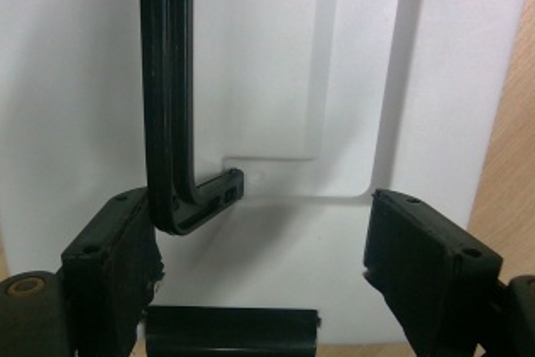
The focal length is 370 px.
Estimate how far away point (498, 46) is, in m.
0.118
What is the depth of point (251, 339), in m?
0.145
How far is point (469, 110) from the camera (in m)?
0.124
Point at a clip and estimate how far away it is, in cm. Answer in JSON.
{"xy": [229, 337], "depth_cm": 14.5}
